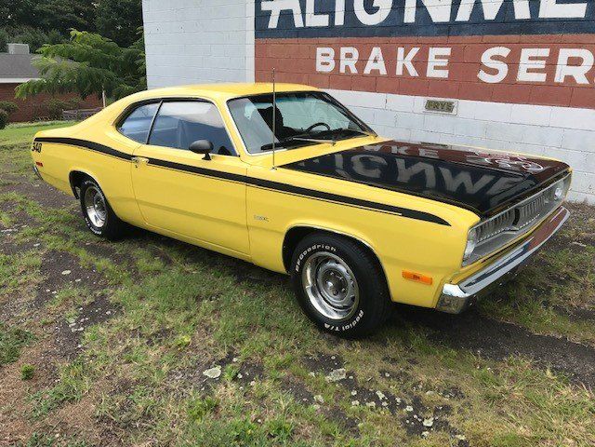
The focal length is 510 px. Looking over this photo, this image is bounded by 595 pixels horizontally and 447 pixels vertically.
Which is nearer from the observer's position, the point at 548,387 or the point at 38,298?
the point at 548,387

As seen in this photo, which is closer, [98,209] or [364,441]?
[364,441]

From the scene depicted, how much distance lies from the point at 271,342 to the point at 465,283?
1.35 meters

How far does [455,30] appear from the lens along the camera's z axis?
22.1ft

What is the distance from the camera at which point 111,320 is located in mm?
3811

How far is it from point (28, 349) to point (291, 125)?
2580mm

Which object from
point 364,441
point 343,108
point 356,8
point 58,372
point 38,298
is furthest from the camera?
point 356,8

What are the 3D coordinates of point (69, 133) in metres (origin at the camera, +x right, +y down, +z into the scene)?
(-2.40, -0.94, 5.39)

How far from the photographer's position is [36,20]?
53.6 m

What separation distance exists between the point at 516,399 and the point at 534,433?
0.91 feet

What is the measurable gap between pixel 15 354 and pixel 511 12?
6.33m

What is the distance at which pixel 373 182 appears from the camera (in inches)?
127

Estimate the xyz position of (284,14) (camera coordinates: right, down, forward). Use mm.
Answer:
(-209, -3475, 8531)

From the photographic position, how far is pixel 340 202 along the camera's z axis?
10.6 ft

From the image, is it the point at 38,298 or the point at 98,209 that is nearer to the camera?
the point at 38,298

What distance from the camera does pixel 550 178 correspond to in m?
3.60

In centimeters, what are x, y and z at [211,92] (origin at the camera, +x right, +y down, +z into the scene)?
(-72, -109, 427)

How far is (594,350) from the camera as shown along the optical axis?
11.1 ft

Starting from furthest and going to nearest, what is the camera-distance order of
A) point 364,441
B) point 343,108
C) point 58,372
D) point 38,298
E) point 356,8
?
point 356,8, point 343,108, point 38,298, point 58,372, point 364,441

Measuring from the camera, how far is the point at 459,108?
6.95 meters

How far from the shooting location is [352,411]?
2832 mm

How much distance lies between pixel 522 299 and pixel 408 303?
1.43m

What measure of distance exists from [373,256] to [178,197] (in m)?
1.89
